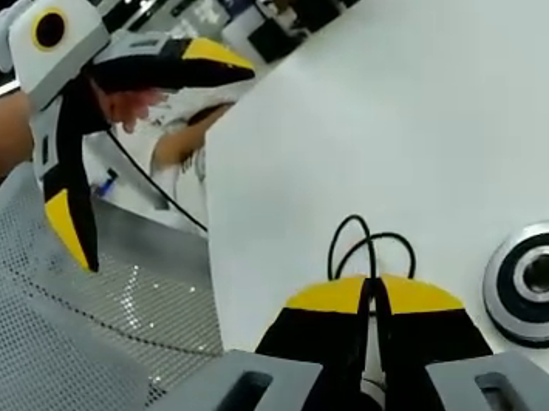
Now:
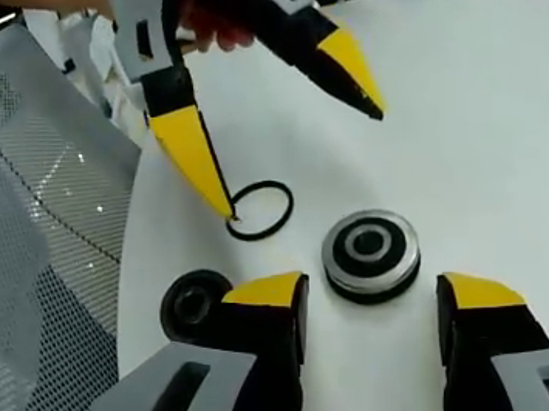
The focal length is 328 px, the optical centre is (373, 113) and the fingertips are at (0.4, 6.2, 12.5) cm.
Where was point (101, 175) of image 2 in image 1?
[179, 285]
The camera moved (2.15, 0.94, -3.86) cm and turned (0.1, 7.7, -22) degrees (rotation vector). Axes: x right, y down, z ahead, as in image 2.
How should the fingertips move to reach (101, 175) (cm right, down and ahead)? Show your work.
In image 1: (179, 285)
Lens distortion: too large to triangulate
Estimated depth ≈ 20.8 cm
Right of the camera ≈ -23.6 cm
Down from the camera ≈ 5.4 cm
Offset = (right, down, depth) − fingertips = (-23.6, 5.4, 20.8) − (0.4, 6.2, 12.5) = (-24.0, -0.8, 8.3) cm
If I closed now, would that point be between the fingertips? no
